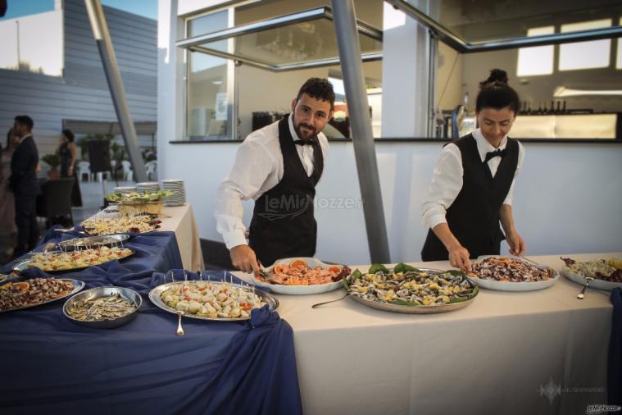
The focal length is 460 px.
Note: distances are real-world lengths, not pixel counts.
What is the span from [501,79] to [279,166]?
4.33 feet

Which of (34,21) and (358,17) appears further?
(34,21)

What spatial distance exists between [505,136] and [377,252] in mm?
1618

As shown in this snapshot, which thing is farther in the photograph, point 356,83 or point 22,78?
point 22,78

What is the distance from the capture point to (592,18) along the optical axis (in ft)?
21.3

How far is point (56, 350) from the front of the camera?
3.83ft

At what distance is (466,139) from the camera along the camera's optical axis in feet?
7.19

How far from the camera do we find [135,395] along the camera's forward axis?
1.17 metres

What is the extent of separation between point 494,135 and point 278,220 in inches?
45.0

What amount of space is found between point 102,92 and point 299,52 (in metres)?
8.02

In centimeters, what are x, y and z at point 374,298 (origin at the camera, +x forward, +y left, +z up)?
(147, -20, -29)

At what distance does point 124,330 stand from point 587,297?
1.55 metres

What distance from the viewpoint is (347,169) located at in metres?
4.28

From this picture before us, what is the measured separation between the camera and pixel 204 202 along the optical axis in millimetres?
5676

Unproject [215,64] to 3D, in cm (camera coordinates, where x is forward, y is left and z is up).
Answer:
(620, 128, 193)

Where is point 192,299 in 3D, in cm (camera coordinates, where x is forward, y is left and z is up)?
(138, 36, -28)

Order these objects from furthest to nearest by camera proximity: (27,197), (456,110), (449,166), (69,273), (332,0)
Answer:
(27,197) → (456,110) → (332,0) → (449,166) → (69,273)

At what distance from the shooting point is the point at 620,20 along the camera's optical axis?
20.7 ft

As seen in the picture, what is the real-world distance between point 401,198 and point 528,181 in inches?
40.4

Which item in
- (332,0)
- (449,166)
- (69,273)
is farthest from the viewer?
(332,0)

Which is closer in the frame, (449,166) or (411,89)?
(449,166)

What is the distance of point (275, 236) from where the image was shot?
8.11 feet

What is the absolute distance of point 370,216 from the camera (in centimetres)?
355
